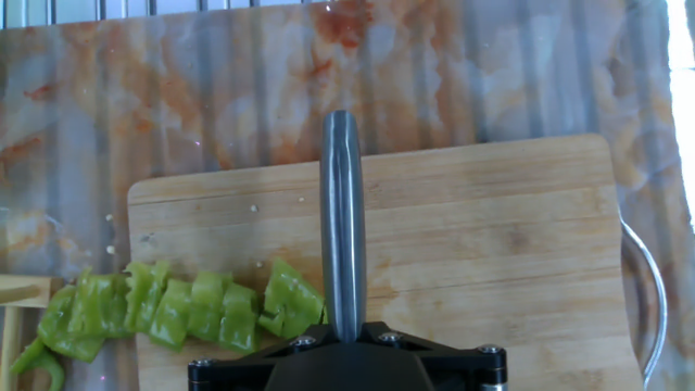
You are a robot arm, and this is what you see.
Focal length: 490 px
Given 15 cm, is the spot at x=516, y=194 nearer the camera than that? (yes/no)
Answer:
no
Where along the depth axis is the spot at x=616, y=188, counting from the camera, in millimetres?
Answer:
~354 mm
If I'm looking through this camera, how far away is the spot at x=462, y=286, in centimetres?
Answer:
~33.6 cm
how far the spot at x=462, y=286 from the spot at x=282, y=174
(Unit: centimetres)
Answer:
~14.7 cm
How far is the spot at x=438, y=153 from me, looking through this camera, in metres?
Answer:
~0.346 m
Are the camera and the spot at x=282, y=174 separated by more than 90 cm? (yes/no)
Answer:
no
